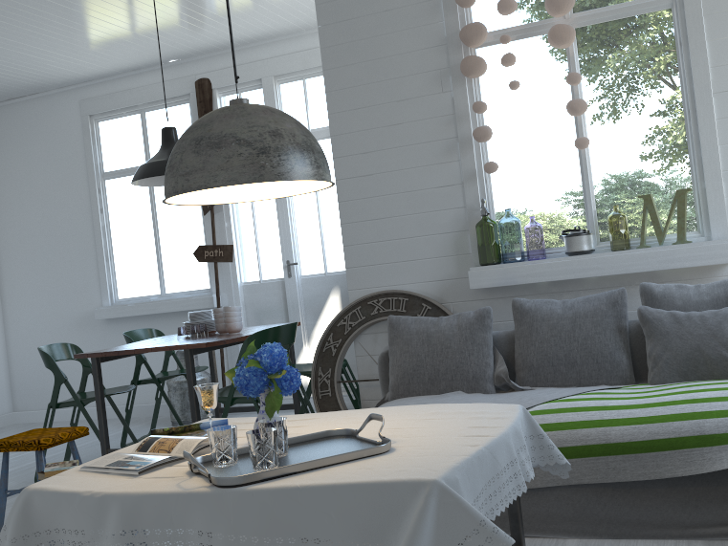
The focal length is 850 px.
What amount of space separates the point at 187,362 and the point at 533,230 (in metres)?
9.73

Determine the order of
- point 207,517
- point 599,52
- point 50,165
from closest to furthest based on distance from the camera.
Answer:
point 207,517
point 599,52
point 50,165

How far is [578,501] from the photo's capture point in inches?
148

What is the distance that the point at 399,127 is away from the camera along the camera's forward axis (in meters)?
5.49

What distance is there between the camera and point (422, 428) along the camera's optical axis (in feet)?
9.59

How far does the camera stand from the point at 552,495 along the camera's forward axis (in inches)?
149

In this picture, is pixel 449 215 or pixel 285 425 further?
pixel 449 215

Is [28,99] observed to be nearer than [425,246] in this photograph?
No

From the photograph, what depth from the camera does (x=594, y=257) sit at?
494cm

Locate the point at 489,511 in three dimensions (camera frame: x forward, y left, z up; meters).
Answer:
(2.57, -0.38, -0.72)

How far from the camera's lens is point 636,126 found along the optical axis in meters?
5.05

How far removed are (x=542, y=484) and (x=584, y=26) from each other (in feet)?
9.26

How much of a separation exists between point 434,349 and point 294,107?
4283 mm

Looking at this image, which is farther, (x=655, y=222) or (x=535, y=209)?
(x=535, y=209)

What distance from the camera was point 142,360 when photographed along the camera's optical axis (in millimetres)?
7198

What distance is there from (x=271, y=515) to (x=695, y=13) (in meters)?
3.93

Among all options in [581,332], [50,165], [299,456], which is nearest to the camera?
[299,456]

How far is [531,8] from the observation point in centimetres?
524

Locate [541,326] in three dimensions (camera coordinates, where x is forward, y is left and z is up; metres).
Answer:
(4.70, -0.98, -0.30)

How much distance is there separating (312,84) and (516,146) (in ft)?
11.5

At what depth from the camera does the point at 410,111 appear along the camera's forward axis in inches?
215

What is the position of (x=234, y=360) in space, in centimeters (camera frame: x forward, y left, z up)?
(864, 132, -90)

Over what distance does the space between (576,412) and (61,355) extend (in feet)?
14.3
